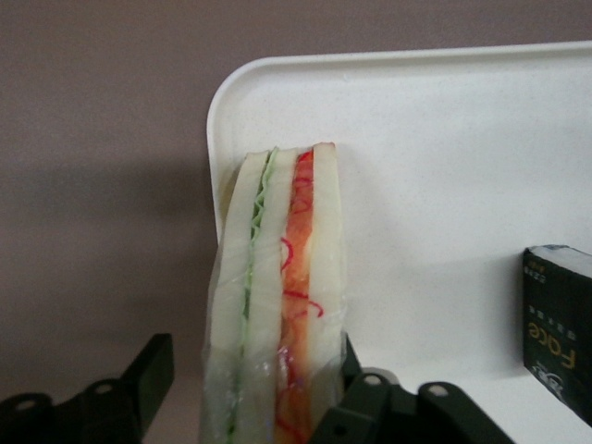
The end effector points straight at the beige tray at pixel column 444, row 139 after shifting four inches right and four inches up.
The gap between the jaw tips and the sandwich is about two inches.
